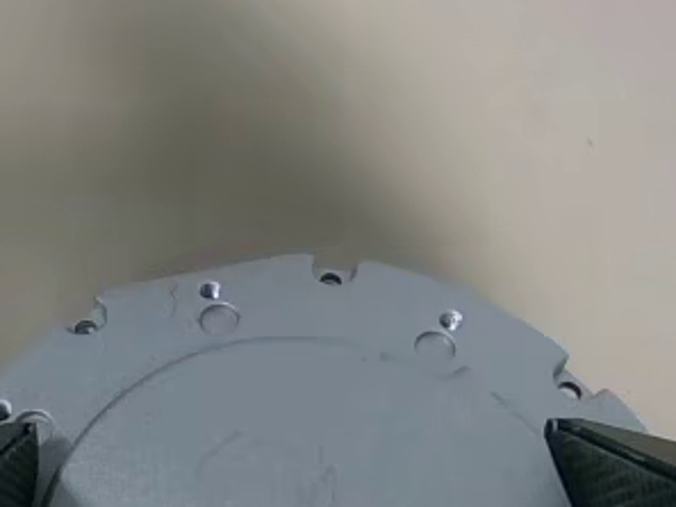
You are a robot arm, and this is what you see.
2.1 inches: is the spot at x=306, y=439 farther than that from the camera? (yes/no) yes
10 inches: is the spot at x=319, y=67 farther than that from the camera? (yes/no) no
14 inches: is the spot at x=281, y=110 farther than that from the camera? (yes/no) no
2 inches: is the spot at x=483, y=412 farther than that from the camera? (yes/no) yes
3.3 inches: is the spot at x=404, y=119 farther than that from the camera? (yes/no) yes
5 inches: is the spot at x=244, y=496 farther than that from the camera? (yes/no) no
